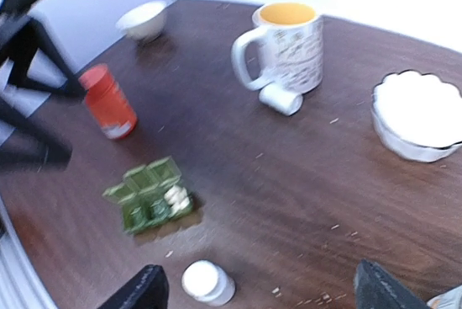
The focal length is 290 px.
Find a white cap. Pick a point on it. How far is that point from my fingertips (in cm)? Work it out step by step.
Where the fingertips would meet: pixel (260, 281), depth ≈ 9.2 cm
White cap: pixel (286, 101), depth ≈ 38.0 cm
Ahead = object depth - fingertip depth = 38.0 - 9.2 = 28.8 cm
Right of the fingertips ≈ 4.0 cm
Down from the fingertips ≈ -9.0 cm
Straight-line distance = √(ahead² + right² + down²) = √(28.8² + 4.0² + (-9.0)²) = 30.4 cm
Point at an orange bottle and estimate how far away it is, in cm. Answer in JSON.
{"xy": [107, 103], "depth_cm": 36.4}
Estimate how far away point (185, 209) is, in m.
0.309
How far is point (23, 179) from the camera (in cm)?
38.4
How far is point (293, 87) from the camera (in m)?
0.401
